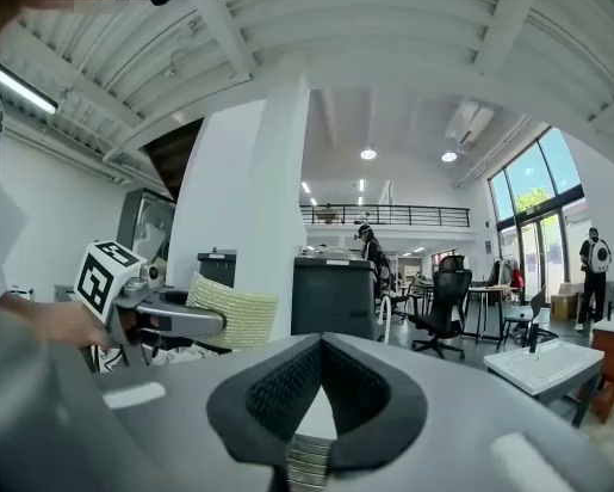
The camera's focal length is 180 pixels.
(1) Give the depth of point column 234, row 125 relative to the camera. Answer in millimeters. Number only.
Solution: 1295
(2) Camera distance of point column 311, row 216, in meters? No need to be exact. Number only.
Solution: 6.42
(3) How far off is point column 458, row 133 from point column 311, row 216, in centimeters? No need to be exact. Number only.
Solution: 522
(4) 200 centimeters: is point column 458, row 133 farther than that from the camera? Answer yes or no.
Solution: Yes
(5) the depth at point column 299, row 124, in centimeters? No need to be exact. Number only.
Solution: 96
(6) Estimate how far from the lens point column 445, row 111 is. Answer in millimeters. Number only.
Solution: 3236
